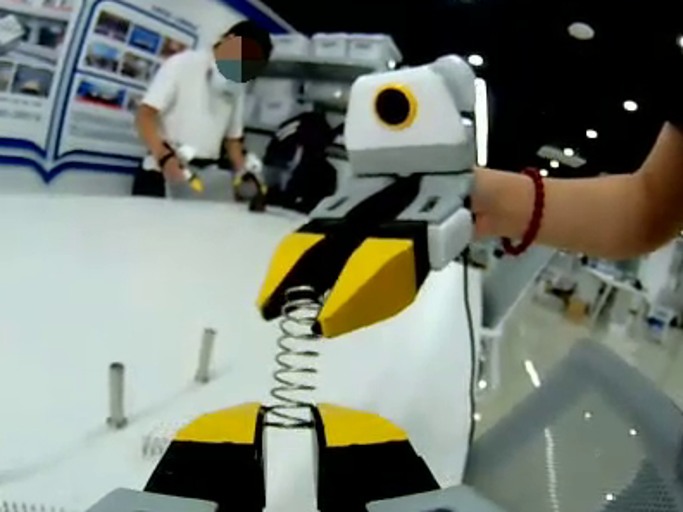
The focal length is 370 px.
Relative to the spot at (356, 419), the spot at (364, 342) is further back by 44.1 cm.
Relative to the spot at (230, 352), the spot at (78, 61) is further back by 115.0 cm.
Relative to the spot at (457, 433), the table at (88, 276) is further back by 9.9 cm.
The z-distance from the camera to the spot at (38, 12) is 115.8 cm.
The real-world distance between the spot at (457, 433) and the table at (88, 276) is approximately 53.9 cm.
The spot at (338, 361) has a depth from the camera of 45.7 cm.
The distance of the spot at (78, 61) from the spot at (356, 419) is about 245.8 cm.
